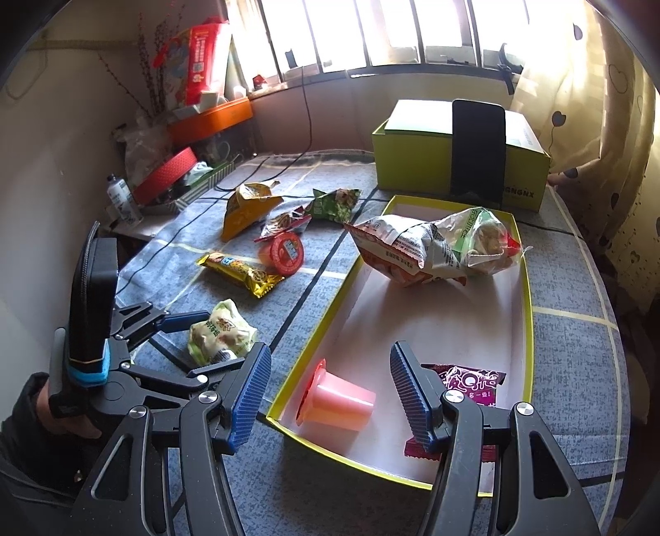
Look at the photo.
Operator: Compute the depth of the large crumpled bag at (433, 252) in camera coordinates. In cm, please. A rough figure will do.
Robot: 20
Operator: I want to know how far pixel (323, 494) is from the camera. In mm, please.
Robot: 120
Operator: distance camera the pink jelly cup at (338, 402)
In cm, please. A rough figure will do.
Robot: 13
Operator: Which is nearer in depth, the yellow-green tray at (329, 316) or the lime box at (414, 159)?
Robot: yellow-green tray
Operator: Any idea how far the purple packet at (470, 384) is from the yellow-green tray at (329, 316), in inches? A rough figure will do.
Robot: 4
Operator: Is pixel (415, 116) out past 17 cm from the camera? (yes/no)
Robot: yes
